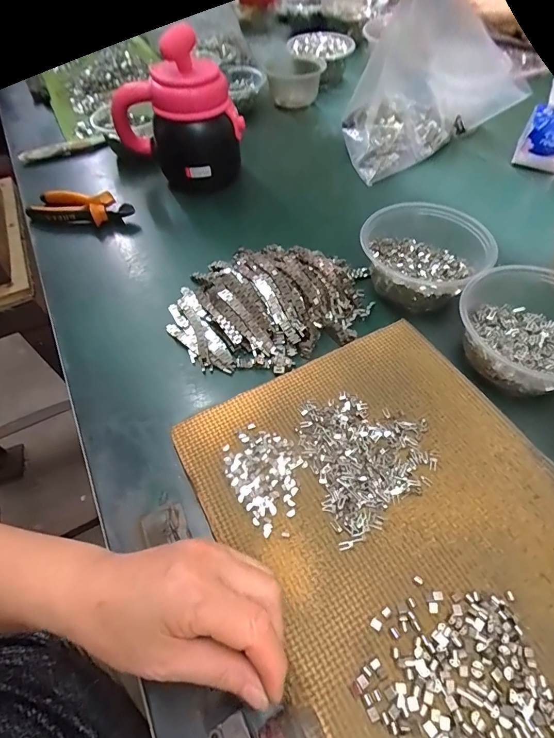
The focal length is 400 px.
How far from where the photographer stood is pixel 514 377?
0.351 meters

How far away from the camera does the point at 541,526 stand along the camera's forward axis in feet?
0.989

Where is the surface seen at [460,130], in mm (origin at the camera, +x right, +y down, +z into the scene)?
(289, -376, 631)

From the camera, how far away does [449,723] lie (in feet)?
0.765

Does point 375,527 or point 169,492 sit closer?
point 375,527

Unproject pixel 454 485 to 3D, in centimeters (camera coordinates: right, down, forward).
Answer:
(14.2, 9.3, 32.0)

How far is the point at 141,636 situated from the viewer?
0.675 feet

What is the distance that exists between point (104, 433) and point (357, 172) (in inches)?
19.53

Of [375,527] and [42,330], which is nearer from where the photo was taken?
[375,527]

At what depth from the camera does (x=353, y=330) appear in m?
0.418

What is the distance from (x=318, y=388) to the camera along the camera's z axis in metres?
0.377

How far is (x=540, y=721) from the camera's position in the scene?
0.233 metres

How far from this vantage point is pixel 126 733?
31.2 centimetres

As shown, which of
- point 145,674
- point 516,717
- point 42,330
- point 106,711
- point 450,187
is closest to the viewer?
point 145,674

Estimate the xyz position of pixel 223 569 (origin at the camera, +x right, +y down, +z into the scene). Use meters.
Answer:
(-0.031, 0.114, 0.227)

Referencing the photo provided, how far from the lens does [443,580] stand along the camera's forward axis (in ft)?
0.914

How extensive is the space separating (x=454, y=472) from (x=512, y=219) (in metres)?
0.431

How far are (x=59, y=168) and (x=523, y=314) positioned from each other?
0.685 meters

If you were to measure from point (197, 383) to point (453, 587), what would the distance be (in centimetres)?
26.7

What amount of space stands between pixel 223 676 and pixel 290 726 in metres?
0.062

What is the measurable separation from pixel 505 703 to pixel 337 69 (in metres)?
0.912

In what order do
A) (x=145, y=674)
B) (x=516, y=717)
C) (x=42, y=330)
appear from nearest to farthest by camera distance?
(x=145, y=674) < (x=516, y=717) < (x=42, y=330)

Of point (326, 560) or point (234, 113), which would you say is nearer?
point (326, 560)
